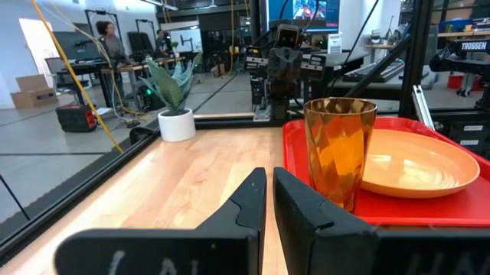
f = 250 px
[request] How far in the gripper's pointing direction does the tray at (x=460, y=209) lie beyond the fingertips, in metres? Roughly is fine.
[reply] 0.20 metres in the pointing direction.
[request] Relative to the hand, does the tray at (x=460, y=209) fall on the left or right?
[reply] From what I can see, right.
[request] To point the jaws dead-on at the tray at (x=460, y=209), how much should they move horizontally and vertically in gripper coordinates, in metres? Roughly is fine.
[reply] The gripper should go 0.29 metres to the right and 0.16 metres down.
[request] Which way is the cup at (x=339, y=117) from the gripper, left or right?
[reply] Right!
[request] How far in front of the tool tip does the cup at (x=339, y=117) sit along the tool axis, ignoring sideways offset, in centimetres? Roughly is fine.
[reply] The cup at (x=339, y=117) is 18 centimetres ahead.
